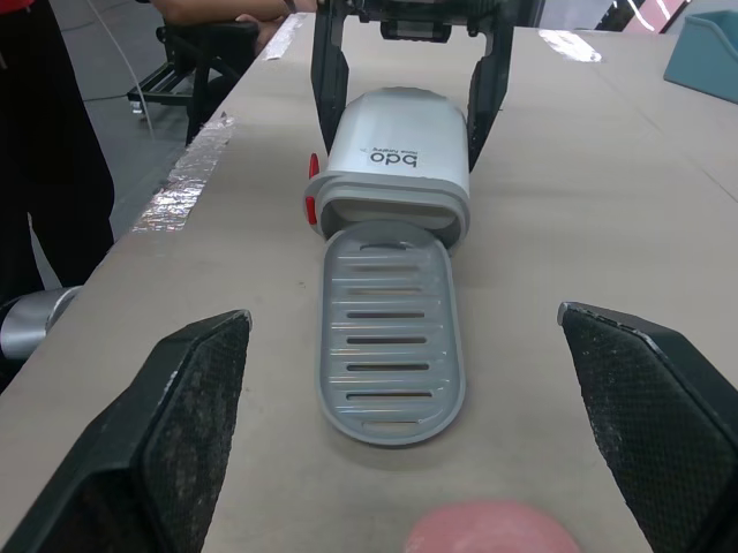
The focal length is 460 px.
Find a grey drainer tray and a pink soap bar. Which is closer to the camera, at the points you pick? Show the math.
Grey drainer tray: pixel (390, 365), depth ≈ 18.2 cm
Pink soap bar: pixel (475, 527), depth ≈ 13.4 cm
Compare the depths: 13.4 < 18.2
Answer: pink soap bar
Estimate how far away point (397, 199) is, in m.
0.205
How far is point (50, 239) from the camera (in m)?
0.883
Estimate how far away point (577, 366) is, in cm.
9.4
